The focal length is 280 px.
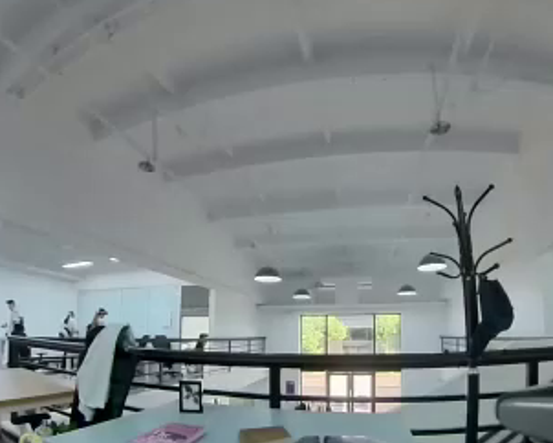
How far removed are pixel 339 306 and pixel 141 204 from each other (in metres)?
4.757

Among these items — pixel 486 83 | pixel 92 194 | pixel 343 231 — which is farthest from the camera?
pixel 343 231

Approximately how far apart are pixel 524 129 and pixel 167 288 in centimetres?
702.9

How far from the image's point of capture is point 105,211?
12.374 ft

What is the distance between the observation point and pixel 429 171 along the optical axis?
4.009 metres

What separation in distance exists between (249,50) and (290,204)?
3017 millimetres

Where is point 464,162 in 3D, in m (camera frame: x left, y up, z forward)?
(-2.736, 1.031, 3.649)

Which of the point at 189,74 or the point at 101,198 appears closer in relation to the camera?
the point at 189,74

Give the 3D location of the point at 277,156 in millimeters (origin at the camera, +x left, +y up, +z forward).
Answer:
(-6, 966, 4188)

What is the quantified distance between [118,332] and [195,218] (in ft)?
14.164

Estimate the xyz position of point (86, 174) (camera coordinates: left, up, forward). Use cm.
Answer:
(253.1, 73.0, 351.0)

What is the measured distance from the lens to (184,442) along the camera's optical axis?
67.8cm

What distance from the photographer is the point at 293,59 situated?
278.7 centimetres

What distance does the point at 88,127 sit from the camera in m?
3.520

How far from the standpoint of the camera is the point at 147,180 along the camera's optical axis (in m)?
4.528

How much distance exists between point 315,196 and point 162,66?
3.282 meters

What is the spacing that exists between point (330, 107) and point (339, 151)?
71.5cm

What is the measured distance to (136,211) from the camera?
4306 millimetres

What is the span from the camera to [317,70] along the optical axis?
2734 millimetres

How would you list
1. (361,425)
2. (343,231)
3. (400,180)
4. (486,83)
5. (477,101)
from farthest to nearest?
(343,231) > (400,180) > (477,101) > (486,83) > (361,425)

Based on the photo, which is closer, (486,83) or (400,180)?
(486,83)

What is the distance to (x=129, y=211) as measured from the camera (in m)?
4.171
